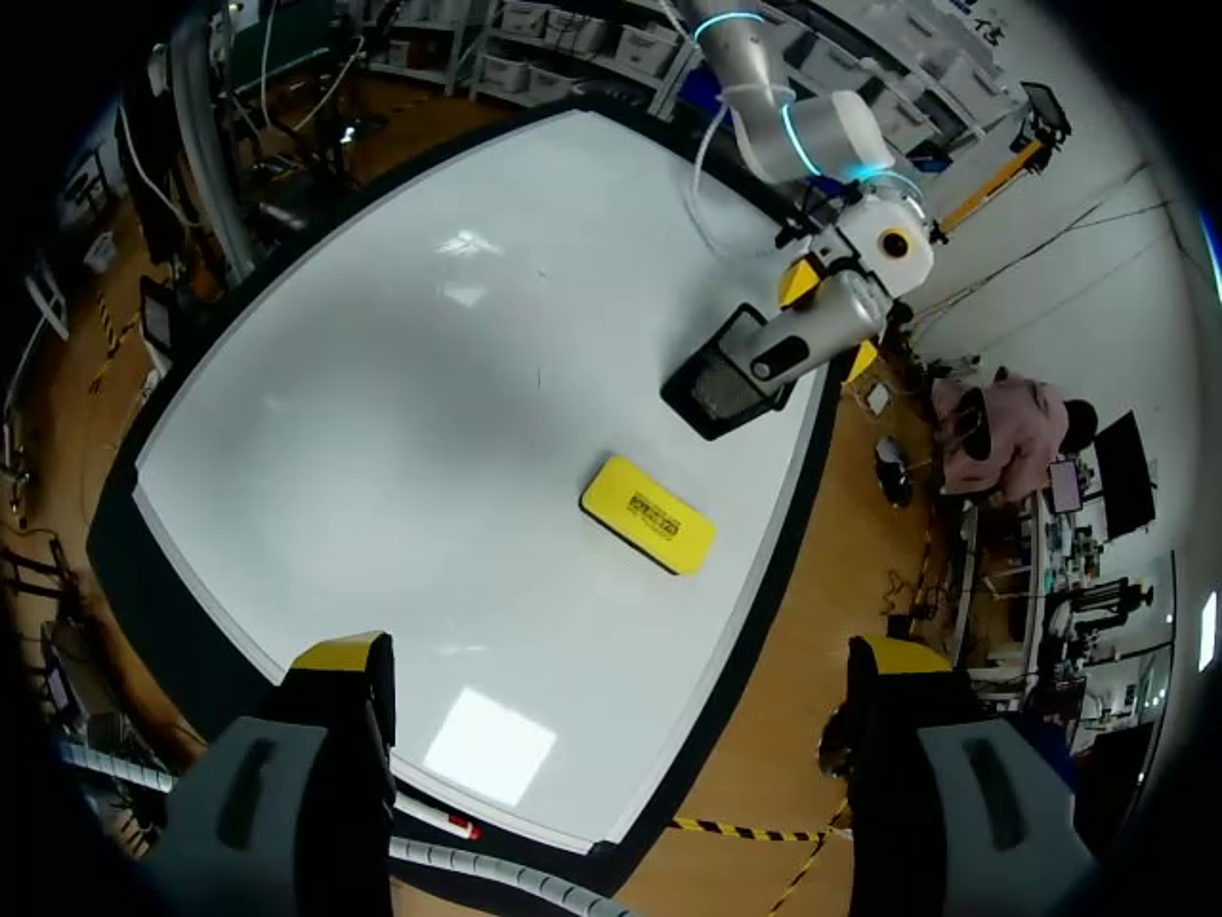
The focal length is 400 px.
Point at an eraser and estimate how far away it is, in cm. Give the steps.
Pixel: (650, 512)
Endpoints: (592, 475), (706, 556)
Size in the image = √((706 − 592)² + (556 − 475)²) = 140 px
Actual size ≈ 11.3 cm
Distance = focal length × actual size / size in the image = 400 × 11.3 / 140 = 32.3 cm
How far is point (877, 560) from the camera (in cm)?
149.4
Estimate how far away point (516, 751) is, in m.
0.25
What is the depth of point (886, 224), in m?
0.23
